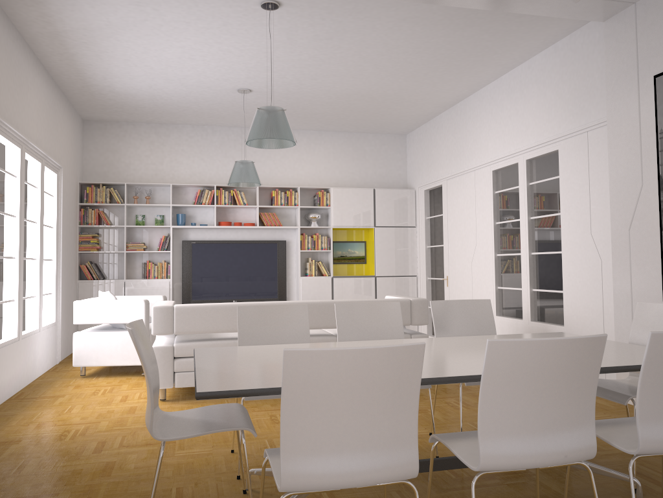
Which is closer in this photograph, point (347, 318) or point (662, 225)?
point (347, 318)

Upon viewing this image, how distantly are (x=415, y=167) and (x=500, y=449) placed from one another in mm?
8104

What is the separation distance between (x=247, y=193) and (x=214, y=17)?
4.31m

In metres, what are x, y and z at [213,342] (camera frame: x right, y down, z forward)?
(-1.07, 0.95, 5.18)

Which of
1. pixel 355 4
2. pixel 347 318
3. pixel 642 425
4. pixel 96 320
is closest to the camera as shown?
pixel 642 425

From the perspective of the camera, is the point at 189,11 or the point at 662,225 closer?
the point at 662,225

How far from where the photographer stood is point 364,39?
589cm

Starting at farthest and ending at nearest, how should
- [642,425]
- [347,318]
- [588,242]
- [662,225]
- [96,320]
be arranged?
[96,320]
[588,242]
[662,225]
[347,318]
[642,425]

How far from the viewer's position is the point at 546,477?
125 inches

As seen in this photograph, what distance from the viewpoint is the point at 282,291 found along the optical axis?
9.39 metres

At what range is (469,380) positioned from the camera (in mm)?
2379

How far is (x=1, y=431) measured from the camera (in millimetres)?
4211

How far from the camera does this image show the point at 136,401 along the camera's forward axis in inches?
202

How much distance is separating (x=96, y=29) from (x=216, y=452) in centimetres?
419

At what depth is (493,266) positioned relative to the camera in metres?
7.29

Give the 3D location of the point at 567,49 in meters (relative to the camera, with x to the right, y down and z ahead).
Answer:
(2.41, -1.91, 5.86)

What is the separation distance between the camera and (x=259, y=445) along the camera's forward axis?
3.80m

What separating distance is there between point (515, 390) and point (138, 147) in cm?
827

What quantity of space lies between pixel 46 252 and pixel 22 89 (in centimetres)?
204

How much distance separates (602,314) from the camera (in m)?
5.37

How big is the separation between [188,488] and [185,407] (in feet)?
6.09

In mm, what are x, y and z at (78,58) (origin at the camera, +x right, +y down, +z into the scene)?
(-2799, -1966, 6339)

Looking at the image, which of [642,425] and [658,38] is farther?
[658,38]
